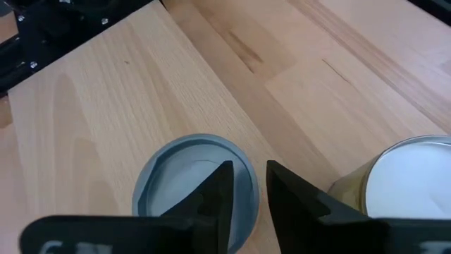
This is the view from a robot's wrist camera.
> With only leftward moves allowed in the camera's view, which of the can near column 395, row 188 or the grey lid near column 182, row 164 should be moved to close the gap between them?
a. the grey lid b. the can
b. the can
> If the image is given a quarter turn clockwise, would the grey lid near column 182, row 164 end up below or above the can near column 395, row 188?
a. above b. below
a. above
